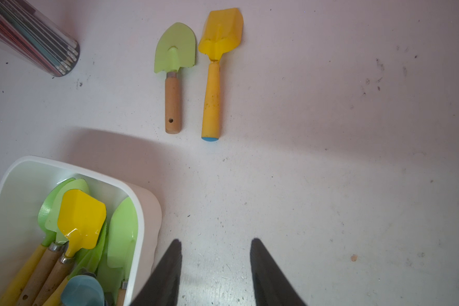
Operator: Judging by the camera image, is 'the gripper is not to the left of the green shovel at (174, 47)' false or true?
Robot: True
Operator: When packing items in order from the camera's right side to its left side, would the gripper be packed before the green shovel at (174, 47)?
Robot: Yes
